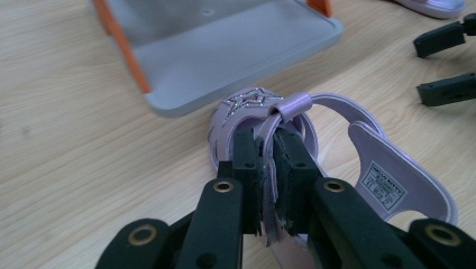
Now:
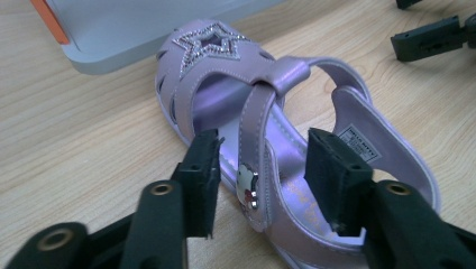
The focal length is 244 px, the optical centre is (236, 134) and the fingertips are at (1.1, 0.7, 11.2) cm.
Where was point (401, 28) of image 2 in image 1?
[423, 75]
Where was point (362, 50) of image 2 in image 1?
[391, 96]
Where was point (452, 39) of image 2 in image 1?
[471, 92]
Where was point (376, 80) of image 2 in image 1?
[406, 122]
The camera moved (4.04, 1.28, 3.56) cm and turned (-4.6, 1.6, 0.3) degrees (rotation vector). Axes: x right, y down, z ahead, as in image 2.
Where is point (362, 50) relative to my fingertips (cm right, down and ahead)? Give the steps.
Match in image 1: (391, 96)
Lens distortion: small
Without the rotation = (391, 96) rotated by (4.6, -1.6, -0.3) degrees = (384, 76)
Shift in y = 76 − 50 = 26 px
Pixels from centre = 76 − 134 = -58 px
Depth = (focal length × move down − pixels from centre × move ahead) / shift = (244 × 1.28 − (-58) × 3.56) / 26 = (312.32 − (-206.48)) / 26 = 518.8 / 26 = 20.0 cm
Right of the camera = (x − centre x) × depth / focal length = (362 − 236) × 20.0 / 244 = 10.3 cm
Down from the camera = (y − centre y) × depth / focal length = (50 − 134) × 20.0 / 244 = -6.9 cm
Offset = (right, down, depth) − fingertips = (10.3, -6.9, 20.0) − (1.1, 0.7, 11.2) = (9.2, -7.6, 8.8) cm
Between the fingers? no
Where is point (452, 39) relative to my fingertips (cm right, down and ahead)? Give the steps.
Match in image 1: (471, 92)
Lens distortion: small
Without the rotation = (471, 92) rotated by (4.6, -1.6, -0.3) degrees = (462, 72)
Shift in y = 72 − 39 = 33 px
Pixels from centre = 72 − 134 = -62 px
Depth = (focal length × move down − pixels from centre × move ahead) / shift = (244 × 1.28 − (-62) × 3.56) / 33 = (312.32 − (-220.72)) / 33 = 533.04 / 33 = 16.2 cm
Right of the camera ≈ 14.5 cm
Down from the camera ≈ -6.3 cm
Offset = (right, down, depth) − fingertips = (14.5, -6.3, 16.2) − (1.1, 0.7, 11.2) = (13.4, -7.0, 5.0) cm
Between the fingers? no
